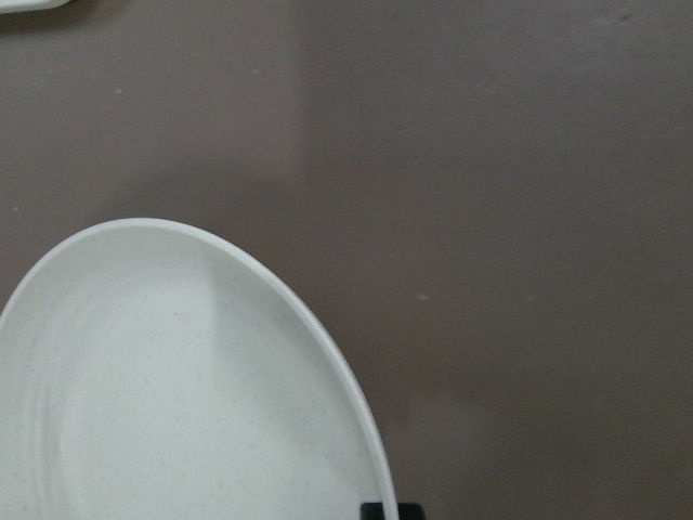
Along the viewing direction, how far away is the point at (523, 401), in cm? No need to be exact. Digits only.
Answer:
19
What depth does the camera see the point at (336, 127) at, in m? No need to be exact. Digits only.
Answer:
0.21
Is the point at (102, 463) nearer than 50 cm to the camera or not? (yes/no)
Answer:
yes
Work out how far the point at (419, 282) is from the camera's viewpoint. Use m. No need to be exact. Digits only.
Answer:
0.21
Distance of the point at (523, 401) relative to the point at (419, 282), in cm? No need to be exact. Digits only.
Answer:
6
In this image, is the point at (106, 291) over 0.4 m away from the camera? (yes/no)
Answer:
no
